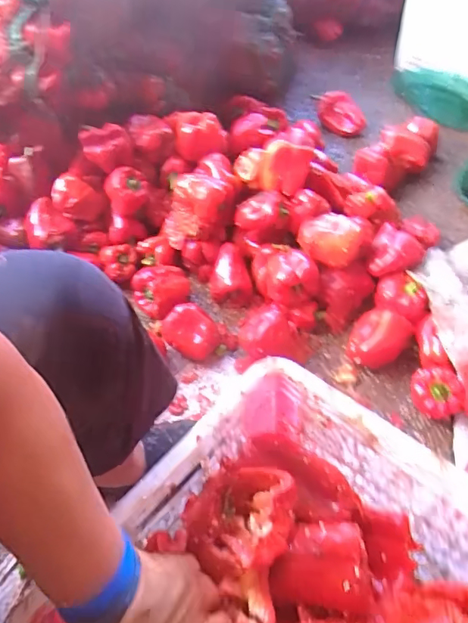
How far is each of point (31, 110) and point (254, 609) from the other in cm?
86.1

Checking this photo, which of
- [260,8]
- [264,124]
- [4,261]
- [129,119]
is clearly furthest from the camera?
[260,8]

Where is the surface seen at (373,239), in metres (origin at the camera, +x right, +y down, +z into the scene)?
(0.249, -0.129, 0.867)

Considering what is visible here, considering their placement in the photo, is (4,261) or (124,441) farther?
(124,441)

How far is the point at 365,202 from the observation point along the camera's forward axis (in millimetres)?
918

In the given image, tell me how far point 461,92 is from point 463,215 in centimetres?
42.0

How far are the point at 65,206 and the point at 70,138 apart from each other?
0.414 feet

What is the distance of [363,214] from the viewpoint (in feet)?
3.01

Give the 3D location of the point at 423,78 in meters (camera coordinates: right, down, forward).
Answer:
(0.509, -0.627, 1.297)

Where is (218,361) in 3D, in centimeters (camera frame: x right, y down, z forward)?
(-2.7, 8.7, 86.1)

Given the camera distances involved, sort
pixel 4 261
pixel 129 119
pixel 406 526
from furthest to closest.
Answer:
pixel 129 119
pixel 406 526
pixel 4 261

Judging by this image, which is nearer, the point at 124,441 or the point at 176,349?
the point at 124,441

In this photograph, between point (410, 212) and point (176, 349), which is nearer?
point (176, 349)

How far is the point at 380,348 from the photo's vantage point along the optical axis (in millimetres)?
817

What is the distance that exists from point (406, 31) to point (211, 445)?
4.986 feet

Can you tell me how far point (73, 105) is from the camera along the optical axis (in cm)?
89.5

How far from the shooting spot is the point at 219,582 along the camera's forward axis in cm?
47.3

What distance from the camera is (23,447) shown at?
0.982ft

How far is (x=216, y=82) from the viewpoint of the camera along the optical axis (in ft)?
4.26

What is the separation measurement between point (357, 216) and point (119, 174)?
1.504 feet

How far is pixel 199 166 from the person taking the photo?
0.99 m

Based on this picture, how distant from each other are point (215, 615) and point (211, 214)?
0.66 meters

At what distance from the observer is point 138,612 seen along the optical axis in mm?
396
